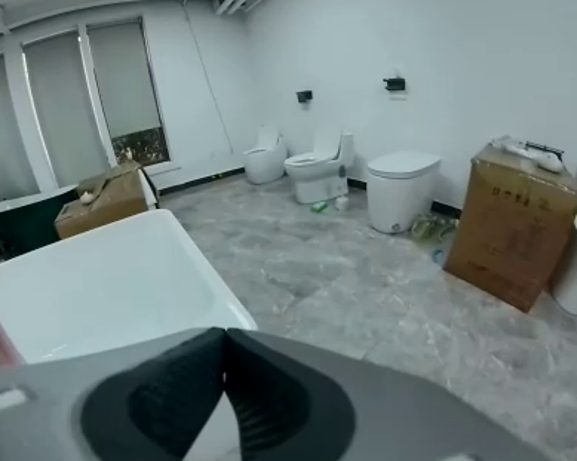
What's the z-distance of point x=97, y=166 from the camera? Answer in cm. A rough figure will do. Approximately 226 cm
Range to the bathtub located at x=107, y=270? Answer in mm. Approximately 605 mm
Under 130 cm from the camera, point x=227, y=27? No
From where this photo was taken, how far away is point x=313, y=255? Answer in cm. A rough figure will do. Approximately 154 cm
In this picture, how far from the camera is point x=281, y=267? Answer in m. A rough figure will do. Approximately 1.44 m
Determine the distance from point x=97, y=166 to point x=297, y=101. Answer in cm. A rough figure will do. Approximately 291 cm
